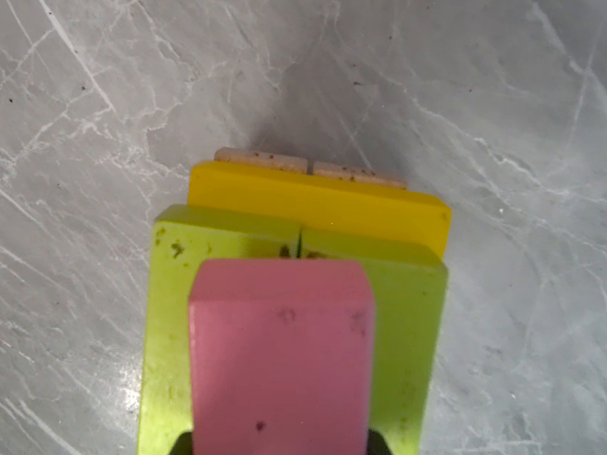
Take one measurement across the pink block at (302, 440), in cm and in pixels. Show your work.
Actual span ≈ 2.8 cm
Edge pixels: (193, 440), (365, 440)
Apparent span = 365 − 193 = 172 px
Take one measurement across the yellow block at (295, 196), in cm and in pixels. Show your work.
Actual span ≈ 6.0 cm
Edge pixels: (190, 174), (448, 229)
Apparent span = √((448 − 190)² + (229 − 174)²) = 264 px
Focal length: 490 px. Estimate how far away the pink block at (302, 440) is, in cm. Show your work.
Depth = focal length × actual span ÷ apparent span = 490 × 2.8 ÷ 172 = 8.0 cm
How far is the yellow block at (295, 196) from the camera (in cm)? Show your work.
Depth = focal length × actual span ÷ apparent span = 490 × 6.0 ÷ 264 = 11.1 cm
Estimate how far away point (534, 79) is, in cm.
16.1
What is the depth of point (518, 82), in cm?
16.2
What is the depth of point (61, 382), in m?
0.190
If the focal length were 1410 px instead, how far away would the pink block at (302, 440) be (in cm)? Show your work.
Depth = focal length × actual span ÷ apparent span = 1410 × 2.8 ÷ 172 = 23.0 cm
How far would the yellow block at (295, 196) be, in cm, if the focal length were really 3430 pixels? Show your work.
Depth = focal length × actual span ÷ apparent span = 3430 × 6.0 ÷ 264 = 78.0 cm
